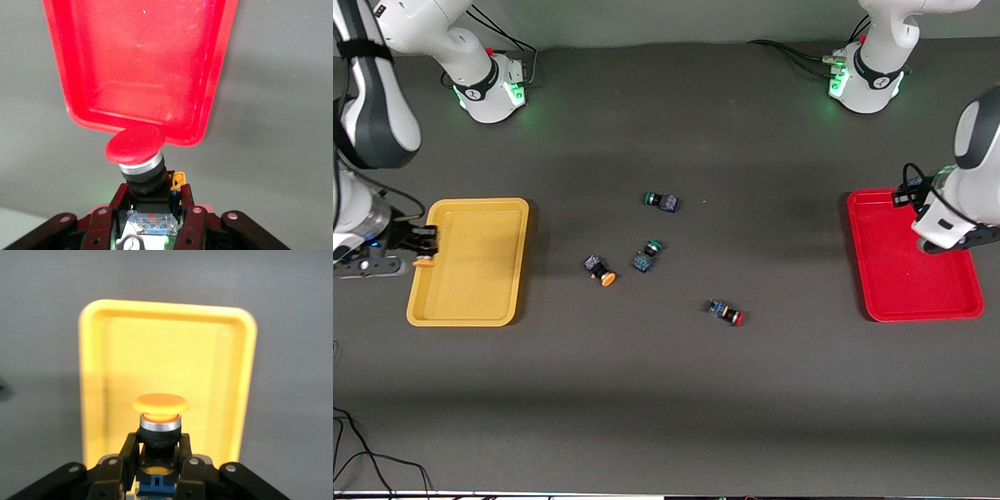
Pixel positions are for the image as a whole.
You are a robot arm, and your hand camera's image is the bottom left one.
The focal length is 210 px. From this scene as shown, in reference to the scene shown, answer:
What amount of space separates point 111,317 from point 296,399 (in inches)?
13.75

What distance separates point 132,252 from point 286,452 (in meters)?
0.443

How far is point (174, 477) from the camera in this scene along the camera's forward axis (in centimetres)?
13.0

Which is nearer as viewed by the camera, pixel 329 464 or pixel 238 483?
pixel 238 483

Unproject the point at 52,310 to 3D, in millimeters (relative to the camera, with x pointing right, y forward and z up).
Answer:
(-184, 340, 104)

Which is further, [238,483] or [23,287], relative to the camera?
[23,287]

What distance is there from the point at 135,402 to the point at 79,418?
28.0cm

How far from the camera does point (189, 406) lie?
381 mm

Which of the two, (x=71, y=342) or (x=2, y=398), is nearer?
(x=71, y=342)

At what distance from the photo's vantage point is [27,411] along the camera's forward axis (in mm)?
381

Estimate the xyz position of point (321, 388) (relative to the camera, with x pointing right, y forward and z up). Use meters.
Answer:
(0.274, 0.372, -0.024)

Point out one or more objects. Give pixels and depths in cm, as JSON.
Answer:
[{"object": "yellow button", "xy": [160, 404], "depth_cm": 14.3}]

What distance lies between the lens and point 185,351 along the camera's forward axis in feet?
1.162

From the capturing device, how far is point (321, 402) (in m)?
0.378

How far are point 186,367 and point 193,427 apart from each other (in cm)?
11.1

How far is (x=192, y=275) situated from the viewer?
328mm

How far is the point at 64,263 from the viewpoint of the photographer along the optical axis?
1.063 feet

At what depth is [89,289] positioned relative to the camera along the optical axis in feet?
1.091
